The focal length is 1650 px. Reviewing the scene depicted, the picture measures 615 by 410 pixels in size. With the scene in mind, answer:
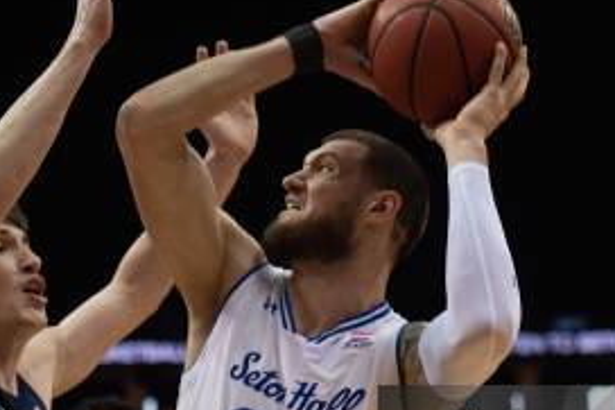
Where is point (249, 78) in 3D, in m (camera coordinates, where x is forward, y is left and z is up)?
(3.72, 0.13, 0.28)

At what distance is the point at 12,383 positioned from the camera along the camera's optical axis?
3.85 m

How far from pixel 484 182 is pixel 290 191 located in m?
0.64

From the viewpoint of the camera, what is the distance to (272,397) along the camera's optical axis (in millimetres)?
3688

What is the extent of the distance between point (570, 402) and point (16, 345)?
2172 centimetres

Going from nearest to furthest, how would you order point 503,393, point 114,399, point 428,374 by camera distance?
point 428,374, point 114,399, point 503,393

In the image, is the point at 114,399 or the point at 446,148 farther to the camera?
the point at 114,399

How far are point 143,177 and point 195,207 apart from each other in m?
0.14

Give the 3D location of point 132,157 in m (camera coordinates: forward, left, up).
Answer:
(3.71, 0.39, 0.11)

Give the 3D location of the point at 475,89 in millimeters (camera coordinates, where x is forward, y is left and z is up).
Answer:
(3815, -384, 263)

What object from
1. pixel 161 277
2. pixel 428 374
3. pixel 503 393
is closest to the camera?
pixel 428 374

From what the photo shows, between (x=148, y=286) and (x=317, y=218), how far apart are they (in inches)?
29.9

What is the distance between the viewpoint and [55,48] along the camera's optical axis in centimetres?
2528

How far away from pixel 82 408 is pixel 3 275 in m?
2.80

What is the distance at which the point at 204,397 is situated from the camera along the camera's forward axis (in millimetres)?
3766

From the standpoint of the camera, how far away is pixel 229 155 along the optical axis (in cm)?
434

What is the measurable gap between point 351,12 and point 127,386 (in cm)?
2251

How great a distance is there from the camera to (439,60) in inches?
149

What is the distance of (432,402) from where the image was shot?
364 cm

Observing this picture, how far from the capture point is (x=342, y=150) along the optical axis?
3.94m

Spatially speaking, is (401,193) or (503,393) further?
(503,393)

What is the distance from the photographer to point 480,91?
379 cm
